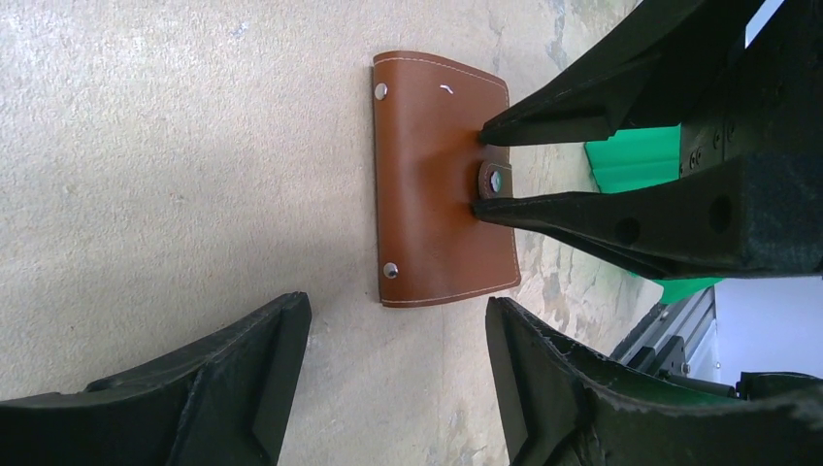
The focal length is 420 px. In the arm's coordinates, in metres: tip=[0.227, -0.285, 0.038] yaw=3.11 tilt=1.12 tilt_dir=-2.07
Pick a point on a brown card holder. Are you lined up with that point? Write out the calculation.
Brown card holder: pixel (446, 254)
Where the gripper would land, going straight down: (347, 300)
Gap right in the image ≈ 0.032 m
Gap up in the image ≈ 0.019 m
Image right, in the arm's axes = (cos(yaw), sin(yaw)) = (cos(3.11), sin(3.11)) = (-1.000, 0.032)
Image up, in the arm's axes = (-sin(yaw), cos(yaw)) = (-0.032, -1.000)
Move = gap right × image right + gap up × image up = 0.032 × (-1.000, 0.032) + 0.019 × (-0.032, -1.000) = (-0.033, -0.018) m
Target = tip + move = (0.227, -0.285) + (-0.033, -0.018) = (0.194, -0.303) m
Distance to move = √((-0.033)² + (-0.018)²) = 0.038 m
Lined up (within 0.02 m)? 0.038 ≥ 0.02, so no
